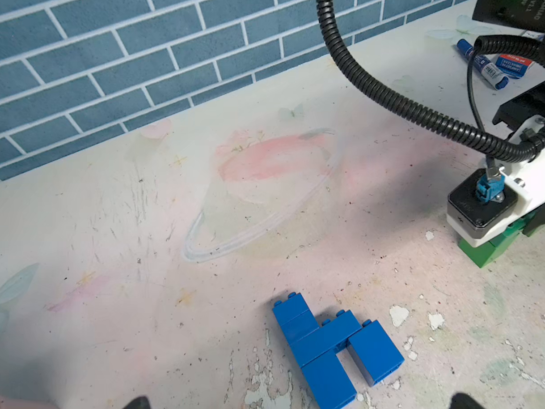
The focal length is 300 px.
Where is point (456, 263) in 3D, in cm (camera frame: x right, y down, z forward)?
(19.7, 6.0, 30.2)

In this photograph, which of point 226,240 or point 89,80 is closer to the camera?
point 226,240

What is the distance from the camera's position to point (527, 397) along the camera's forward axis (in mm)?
225

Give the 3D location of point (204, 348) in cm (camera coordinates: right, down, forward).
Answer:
(-6.7, 13.7, 30.2)

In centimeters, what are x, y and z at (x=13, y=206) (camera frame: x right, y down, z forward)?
(-37.5, 0.4, 47.9)

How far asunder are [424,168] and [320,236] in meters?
0.17

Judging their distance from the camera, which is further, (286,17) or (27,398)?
(286,17)

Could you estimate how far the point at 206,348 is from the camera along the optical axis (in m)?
0.30

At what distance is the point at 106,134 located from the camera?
0.55m

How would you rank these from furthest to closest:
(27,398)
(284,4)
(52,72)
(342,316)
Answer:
(284,4)
(52,72)
(27,398)
(342,316)

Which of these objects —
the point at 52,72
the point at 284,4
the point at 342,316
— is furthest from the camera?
the point at 284,4

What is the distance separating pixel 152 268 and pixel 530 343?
1.312 ft

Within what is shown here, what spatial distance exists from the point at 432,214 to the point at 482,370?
0.16m

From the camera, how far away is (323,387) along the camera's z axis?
0.771ft

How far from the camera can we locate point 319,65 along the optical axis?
1.833ft

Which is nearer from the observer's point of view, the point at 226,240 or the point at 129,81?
the point at 226,240

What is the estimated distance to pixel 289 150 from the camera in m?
0.45

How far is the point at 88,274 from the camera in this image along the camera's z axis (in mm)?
383

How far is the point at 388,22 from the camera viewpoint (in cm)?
59.5

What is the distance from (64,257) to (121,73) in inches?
10.60

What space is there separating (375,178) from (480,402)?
0.816ft

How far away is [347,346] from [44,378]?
0.31 m

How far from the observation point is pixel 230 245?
1.210ft
